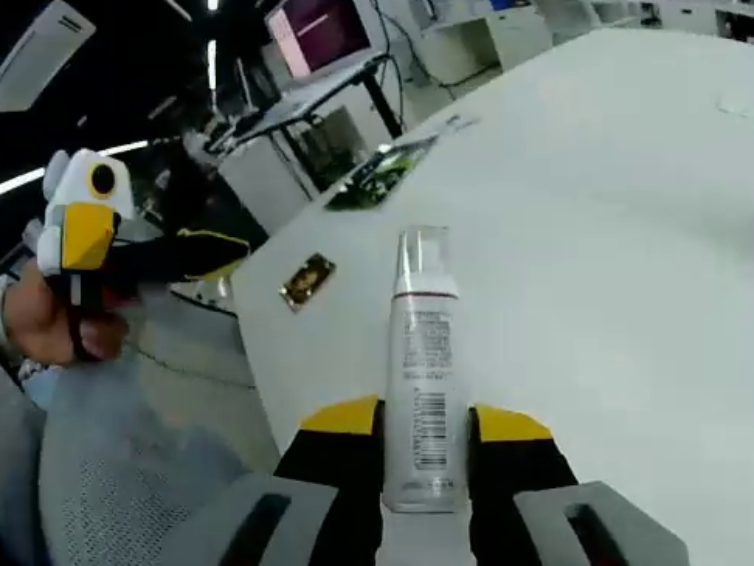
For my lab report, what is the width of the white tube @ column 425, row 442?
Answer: 2.4 centimetres
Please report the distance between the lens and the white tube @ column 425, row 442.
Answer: 9.0 centimetres
